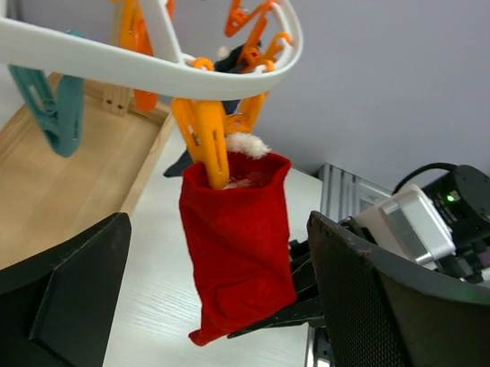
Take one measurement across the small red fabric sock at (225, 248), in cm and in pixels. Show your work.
Actual size ≈ 6.9 cm
Edge pixels: (189, 250), (287, 246)
Apparent size = √((287 − 189)² + (250 − 246)²) = 98 px
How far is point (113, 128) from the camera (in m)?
0.67
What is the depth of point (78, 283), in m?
0.10
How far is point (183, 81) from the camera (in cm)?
17.5
